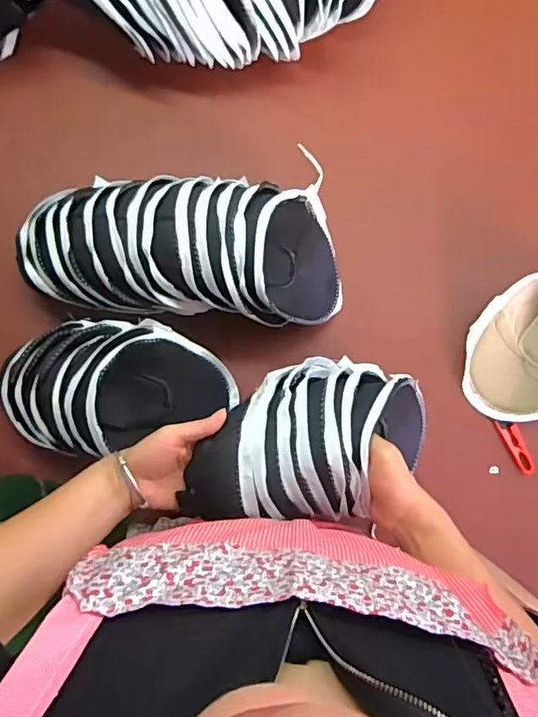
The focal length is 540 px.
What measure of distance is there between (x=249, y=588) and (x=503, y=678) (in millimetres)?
143

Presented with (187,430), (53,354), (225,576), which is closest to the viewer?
(225,576)

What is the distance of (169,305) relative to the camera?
2.271ft

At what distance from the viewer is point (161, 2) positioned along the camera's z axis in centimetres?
72.5

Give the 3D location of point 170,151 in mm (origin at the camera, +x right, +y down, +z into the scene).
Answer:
(-153, -322, 856)

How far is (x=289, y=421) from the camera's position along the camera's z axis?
1.794 ft

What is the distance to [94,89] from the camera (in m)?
0.858

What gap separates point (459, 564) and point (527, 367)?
35.5 centimetres

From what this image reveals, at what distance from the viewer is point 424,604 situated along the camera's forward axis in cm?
31.7

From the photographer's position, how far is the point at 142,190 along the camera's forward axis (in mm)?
670

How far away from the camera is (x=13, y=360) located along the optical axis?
69.3cm

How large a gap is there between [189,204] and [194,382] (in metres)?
0.231

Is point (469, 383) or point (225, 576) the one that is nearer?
point (225, 576)

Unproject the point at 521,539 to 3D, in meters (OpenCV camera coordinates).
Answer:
(0.340, 0.244, 0.714)

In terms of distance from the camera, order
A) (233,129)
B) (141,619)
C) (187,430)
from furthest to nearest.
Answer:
(233,129)
(187,430)
(141,619)

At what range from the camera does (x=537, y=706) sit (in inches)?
10.54

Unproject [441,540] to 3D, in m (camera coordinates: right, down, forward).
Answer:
(0.163, 0.172, 0.503)

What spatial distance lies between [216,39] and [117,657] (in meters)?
0.777

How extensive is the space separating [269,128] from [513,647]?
747 mm

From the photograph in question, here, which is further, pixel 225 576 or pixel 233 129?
pixel 233 129

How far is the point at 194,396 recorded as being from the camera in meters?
0.735

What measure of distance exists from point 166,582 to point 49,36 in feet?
2.771

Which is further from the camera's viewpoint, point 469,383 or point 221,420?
point 469,383
